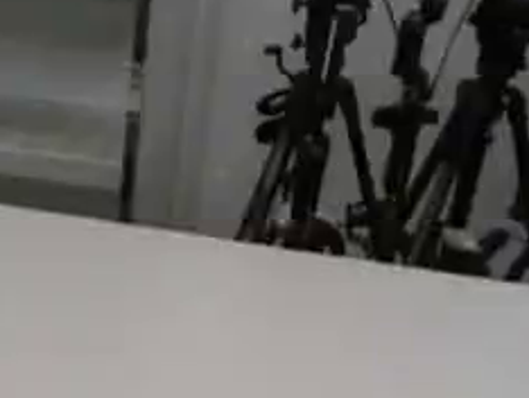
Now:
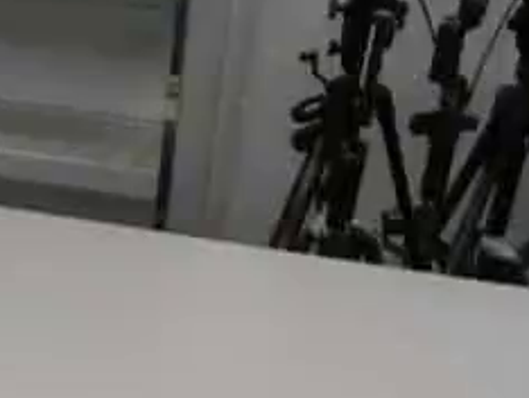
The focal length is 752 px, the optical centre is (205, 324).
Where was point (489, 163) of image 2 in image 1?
[450, 156]
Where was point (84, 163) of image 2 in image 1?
[49, 155]
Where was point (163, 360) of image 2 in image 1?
[116, 349]
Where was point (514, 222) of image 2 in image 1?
[475, 214]
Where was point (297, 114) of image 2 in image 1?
[263, 107]
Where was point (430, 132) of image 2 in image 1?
[392, 125]
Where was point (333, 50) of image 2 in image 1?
[297, 44]
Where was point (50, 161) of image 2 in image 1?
[15, 153]
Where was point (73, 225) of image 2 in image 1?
[32, 216]
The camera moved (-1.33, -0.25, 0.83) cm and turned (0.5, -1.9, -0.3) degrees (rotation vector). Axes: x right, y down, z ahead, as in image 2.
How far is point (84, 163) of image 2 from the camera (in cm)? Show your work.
Match in image 1: (49, 155)
Lens distortion: small
With the camera's turn undone = (49, 155) rotated by (-0.5, 1.9, 0.3) degrees = (76, 162)
Parallax in x = 76 − 84 = -8 px, too small to triangulate
Estimated depth ≈ 106.5 cm
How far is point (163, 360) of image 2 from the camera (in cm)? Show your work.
Match in image 1: (116, 349)
Lens distortion: small
With the camera's turn undone = (116, 349) rotated by (-0.5, 1.9, 0.3) degrees = (141, 355)
Parallax in x = 141 − 163 = -22 px
Pixels from centre = 141 − 205 = -64 px
Depth = (focal length × move right − pixels from centre × move ahead) ÷ parallax = (752 × (-1.33) − (-64) × 0.83) ÷ (-22) = (-1000.16 − (-53.12)) ÷ (-22) = -947.04 ÷ (-22) = 43.0 cm
